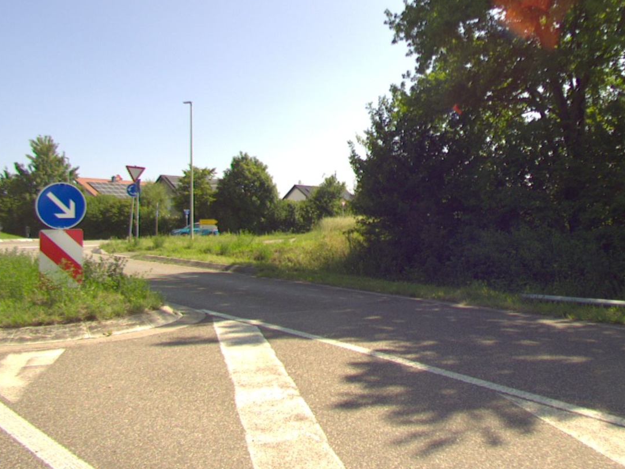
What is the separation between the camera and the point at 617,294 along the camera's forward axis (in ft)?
35.8

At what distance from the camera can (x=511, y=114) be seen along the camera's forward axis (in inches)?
696

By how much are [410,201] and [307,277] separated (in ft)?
17.9

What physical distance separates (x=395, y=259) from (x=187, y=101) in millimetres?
22555

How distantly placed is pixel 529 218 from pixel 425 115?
430 cm

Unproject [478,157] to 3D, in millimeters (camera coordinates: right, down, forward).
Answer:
(4983, -2229, 16644)

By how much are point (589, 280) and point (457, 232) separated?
218 inches

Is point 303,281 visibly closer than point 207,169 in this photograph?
Yes

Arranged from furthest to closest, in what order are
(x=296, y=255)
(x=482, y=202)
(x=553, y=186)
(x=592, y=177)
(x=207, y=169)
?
(x=207, y=169)
(x=296, y=255)
(x=482, y=202)
(x=553, y=186)
(x=592, y=177)

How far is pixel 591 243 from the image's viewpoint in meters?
11.9

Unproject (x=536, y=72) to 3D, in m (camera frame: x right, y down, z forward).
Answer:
(6.22, -4.35, 15.10)

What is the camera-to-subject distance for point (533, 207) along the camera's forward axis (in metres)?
14.5

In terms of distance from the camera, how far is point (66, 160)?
57991 mm

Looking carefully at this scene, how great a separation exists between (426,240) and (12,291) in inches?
441

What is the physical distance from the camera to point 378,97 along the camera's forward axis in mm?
18264

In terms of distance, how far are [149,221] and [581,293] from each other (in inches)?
2234

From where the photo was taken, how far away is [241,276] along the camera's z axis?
45.6 ft

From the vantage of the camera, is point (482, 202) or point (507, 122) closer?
point (482, 202)

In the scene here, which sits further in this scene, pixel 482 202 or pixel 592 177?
pixel 482 202

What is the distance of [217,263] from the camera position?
1670cm

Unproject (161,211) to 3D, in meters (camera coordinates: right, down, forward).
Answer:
(-17.11, -2.71, 69.49)

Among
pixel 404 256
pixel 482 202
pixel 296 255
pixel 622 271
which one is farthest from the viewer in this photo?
pixel 296 255

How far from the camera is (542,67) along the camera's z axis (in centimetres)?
1311
